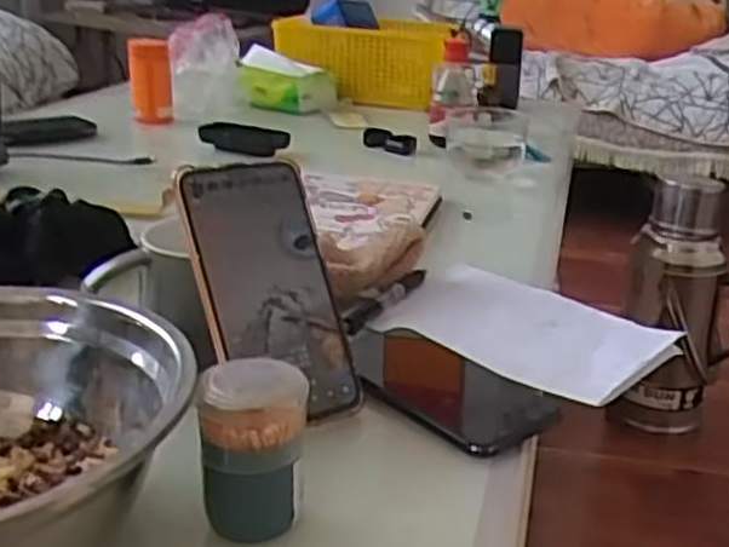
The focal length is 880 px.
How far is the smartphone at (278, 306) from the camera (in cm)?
50.3
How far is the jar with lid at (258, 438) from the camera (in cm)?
40.6
